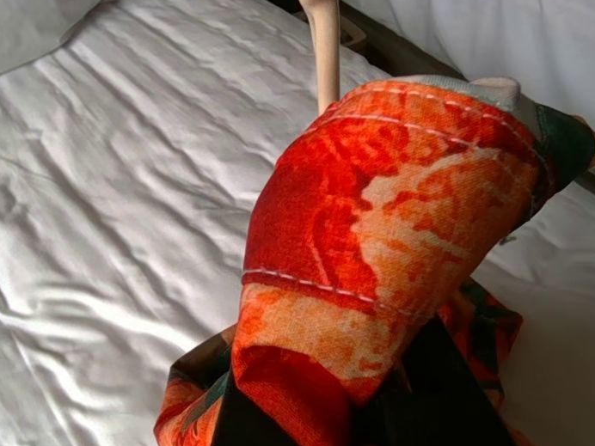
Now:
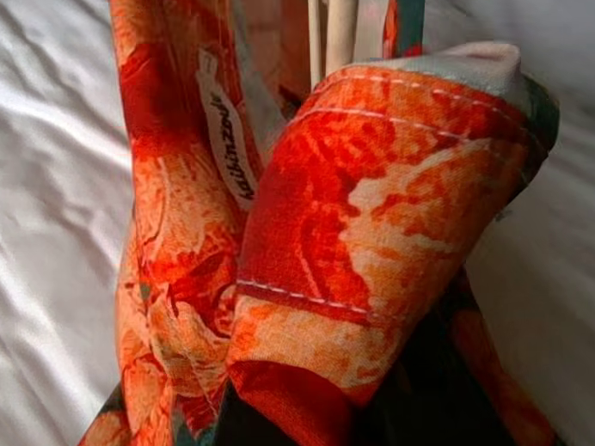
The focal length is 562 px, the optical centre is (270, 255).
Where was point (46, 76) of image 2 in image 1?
[154, 293]
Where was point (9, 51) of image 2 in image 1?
[122, 274]
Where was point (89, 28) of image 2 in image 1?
[185, 239]
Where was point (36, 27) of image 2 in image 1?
[141, 245]
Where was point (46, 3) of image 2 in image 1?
[147, 219]
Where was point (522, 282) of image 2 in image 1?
out of view
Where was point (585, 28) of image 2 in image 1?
out of view
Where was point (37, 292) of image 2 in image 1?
out of view
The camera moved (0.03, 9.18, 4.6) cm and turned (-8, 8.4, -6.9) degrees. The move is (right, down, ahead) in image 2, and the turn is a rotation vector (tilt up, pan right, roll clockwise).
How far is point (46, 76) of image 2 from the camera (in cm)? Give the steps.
Match in image 1: (154, 293)
Lens distortion: small
With the camera's turn undone = (154, 293) rotated by (8, -8.4, 6.9) degrees = (65, 194)
Shift in y = 194 - 76 = 118 px
Pixels from centre = 194 - 255 = -61 px
Depth = (focal length * move down - pixels from centre * move ahead) / shift = (562 * 9.18 - (-61) * 4.6) / 118 = (5159.16 - (-280.6)) / 118 = 5439.76 / 118 = 46.1 cm
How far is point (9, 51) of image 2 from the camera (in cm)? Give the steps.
Match in image 1: (122, 274)
Lens distortion: small
With the camera's turn undone = (122, 274) rotated by (8, -8.4, 6.9) degrees = (32, 170)
Shift in y = 170 - 51 = 119 px
Pixels from centre = 170 - 255 = -85 px
Depth = (focal length * move down - pixels from centre * move ahead) / shift = (562 * 9.18 - (-85) * 4.6) / 119 = (5159.16 - (-391)) / 119 = 5550.16 / 119 = 46.6 cm
